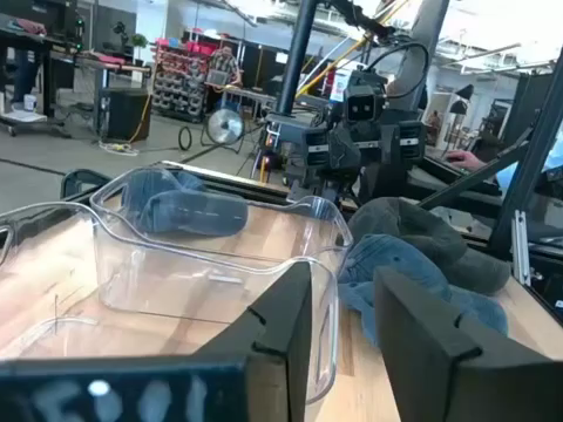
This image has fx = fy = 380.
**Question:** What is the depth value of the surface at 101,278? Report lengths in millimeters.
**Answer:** The depth is 336 mm.

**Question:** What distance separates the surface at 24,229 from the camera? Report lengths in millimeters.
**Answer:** About 391 mm.

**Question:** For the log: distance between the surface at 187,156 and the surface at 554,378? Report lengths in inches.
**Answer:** I get 132.1 in.

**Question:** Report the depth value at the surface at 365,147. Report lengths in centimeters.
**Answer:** 53.4 cm or so.

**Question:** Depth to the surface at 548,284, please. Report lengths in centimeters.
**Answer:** About 56.5 cm from the camera.

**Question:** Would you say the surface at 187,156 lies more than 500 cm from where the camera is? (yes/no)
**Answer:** No

